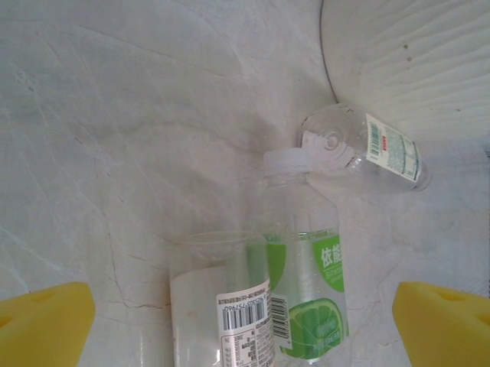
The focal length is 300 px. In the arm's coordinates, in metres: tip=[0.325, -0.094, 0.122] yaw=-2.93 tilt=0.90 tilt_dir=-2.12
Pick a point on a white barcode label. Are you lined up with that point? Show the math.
White barcode label: at (230, 310)
Spot straight below the gripper: (121, 267)
Gap right in the image ≈ 0.035 m
Gap up in the image ≈ -0.019 m
Image right, in the arm's axes = (cos(yaw), sin(yaw)) = (cos(-2.93), sin(-2.93)) = (-0.978, -0.210)
Image up, in the arm's axes = (-sin(yaw), cos(yaw)) = (0.210, -0.978)
Move = gap right · image right + gap up · image up = 0.035 · (-0.978, -0.210) + (-0.019) · (0.210, -0.978) = (-0.038, 0.011) m
Target = tip + move = (0.325, -0.094) + (-0.038, 0.011) = (0.287, -0.083) m
Length of the move = √((-0.038)² + 0.011²) = 0.040 m
Lined up (within 0.02 m)? 0.040 ≥ 0.02, so no
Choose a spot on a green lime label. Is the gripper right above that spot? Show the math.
Green lime label: at (310, 287)
Spot straight below the gripper: (121, 267)
Gap right in the image ≈ 0.098 m
Gap up in the image ≈ -0.015 m
Image right, in the arm's axes = (cos(yaw), sin(yaw)) = (cos(-2.93), sin(-2.93)) = (-0.978, -0.210)
Image up, in the arm's axes = (-sin(yaw), cos(yaw)) = (0.210, -0.978)
Move = gap right · image right + gap up · image up = 0.098 · (-0.978, -0.210) + (-0.015) · (0.210, -0.978) = (-0.099, -0.006) m
Target = tip + move = (0.325, -0.094) + (-0.099, -0.006) = (0.226, -0.100) m
Length of the move = √((-0.099)² + (-0.006)²) = 0.099 m
Lined up (within 0.02 m)? 0.099 ≥ 0.02, so no
